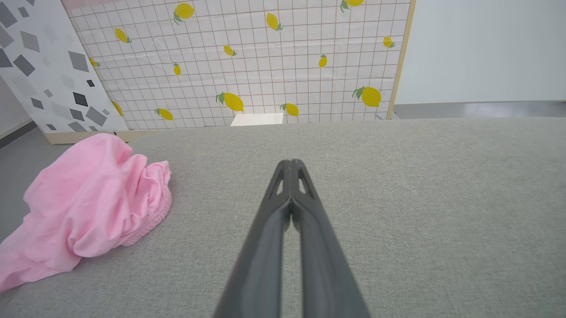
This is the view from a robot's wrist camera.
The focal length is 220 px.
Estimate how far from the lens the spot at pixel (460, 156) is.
Its depth is about 30.9 centimetres.
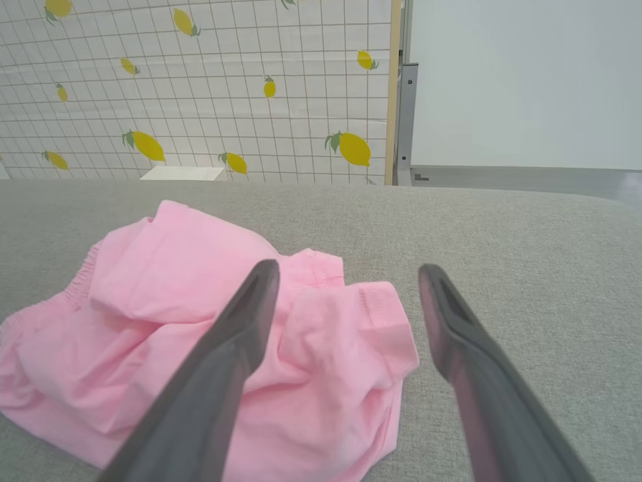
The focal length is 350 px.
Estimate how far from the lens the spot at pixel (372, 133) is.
Its depth is about 85.3 centimetres.
